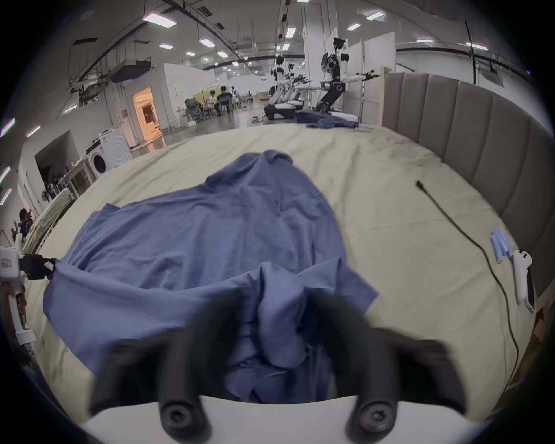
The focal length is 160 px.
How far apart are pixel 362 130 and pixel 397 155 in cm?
31.9

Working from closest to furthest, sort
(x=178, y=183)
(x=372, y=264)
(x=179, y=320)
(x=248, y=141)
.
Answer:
(x=179, y=320) → (x=372, y=264) → (x=178, y=183) → (x=248, y=141)

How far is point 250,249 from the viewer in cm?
18.0

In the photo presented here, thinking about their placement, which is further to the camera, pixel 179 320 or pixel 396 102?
pixel 396 102

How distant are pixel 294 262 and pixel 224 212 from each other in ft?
0.428

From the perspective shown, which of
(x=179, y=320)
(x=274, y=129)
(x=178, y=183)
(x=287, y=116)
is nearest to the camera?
(x=179, y=320)

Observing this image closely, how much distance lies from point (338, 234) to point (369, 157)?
1.005 feet

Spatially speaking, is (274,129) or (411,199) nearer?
(411,199)

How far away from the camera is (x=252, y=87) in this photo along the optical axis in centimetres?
495.9

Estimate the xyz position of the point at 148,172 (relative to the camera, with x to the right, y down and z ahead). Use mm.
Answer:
(-447, -173, 439)

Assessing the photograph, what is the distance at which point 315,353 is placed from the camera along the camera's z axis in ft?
0.293

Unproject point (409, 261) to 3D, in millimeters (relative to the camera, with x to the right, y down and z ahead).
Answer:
(155, 46, 149)

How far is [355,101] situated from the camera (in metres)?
2.594

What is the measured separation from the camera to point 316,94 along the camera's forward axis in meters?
3.361

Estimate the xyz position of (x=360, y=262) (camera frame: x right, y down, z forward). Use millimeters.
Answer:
(89, 43, 158)

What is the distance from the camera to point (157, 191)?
1.043 ft

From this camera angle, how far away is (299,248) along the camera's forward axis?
17.4 cm

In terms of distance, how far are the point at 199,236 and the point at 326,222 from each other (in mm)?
165

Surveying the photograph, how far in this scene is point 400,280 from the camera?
0.135 metres

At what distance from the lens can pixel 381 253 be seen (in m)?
0.163

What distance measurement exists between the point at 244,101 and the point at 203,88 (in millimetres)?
1740

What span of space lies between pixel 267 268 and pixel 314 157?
0.318m

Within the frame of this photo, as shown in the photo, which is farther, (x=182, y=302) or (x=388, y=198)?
(x=388, y=198)
